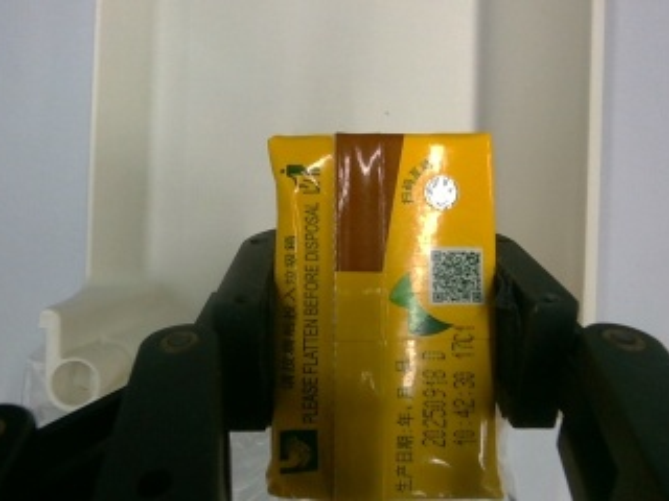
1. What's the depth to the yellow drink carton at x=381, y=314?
~8.2 cm
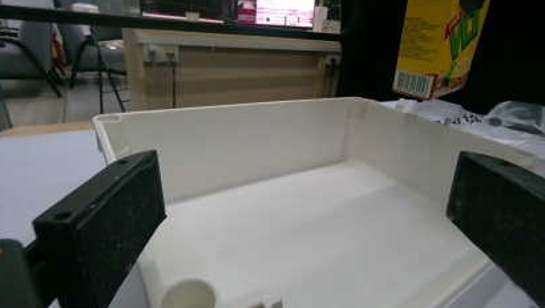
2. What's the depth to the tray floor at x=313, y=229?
~24.8 cm
